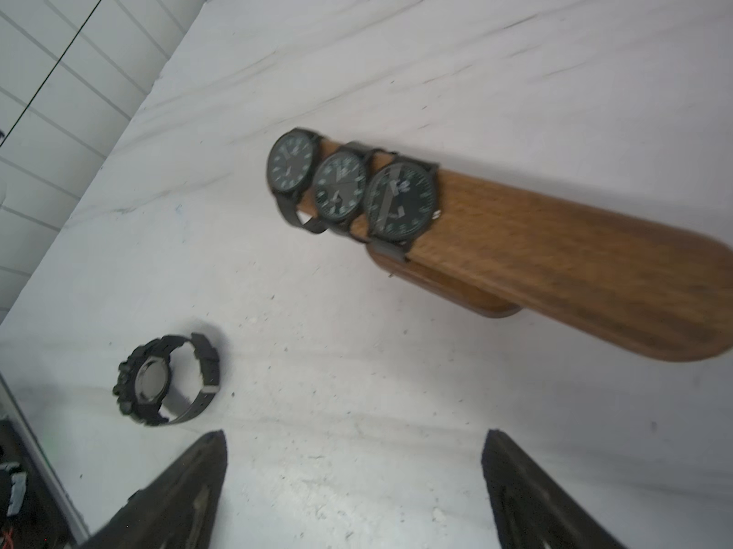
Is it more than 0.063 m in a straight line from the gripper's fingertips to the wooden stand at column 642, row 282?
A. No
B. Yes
B.
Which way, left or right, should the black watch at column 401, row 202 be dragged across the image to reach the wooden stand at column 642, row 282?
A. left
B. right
B.
